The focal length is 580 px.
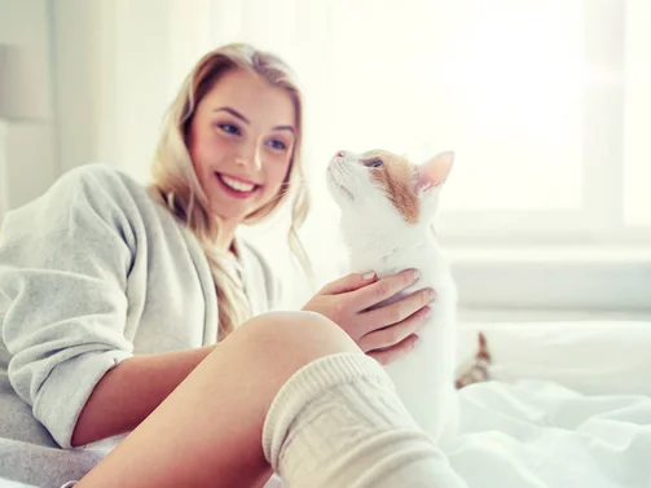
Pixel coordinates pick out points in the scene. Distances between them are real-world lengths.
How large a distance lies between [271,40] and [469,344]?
0.92 meters

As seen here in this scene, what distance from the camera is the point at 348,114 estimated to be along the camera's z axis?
164 cm

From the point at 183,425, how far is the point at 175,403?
3 centimetres

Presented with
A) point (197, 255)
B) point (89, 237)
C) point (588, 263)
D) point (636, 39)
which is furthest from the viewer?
point (636, 39)

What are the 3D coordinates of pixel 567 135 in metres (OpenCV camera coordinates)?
(0.74, -0.33, 1.74)

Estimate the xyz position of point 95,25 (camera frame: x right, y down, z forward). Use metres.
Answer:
(-0.65, -0.62, 1.65)

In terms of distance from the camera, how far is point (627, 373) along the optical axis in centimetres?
108

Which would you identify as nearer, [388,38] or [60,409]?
[60,409]

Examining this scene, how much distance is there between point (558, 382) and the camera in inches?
44.5

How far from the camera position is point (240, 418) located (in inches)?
19.4

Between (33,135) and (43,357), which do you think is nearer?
(43,357)

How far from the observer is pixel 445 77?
174 centimetres

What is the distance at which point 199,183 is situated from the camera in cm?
105

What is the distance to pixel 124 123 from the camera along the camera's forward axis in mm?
1642

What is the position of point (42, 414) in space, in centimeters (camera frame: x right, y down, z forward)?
(-33, 20, 68)

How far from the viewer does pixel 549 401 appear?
1.03m

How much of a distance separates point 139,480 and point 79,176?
51cm

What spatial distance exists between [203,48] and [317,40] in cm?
33

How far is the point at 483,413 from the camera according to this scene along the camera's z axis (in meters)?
1.01

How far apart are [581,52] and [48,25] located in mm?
1600

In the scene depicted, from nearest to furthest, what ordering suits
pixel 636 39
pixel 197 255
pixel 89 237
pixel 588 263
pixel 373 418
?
pixel 373 418 < pixel 89 237 < pixel 197 255 < pixel 588 263 < pixel 636 39

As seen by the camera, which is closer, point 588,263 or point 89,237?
point 89,237

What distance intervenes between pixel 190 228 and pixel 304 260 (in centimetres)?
35
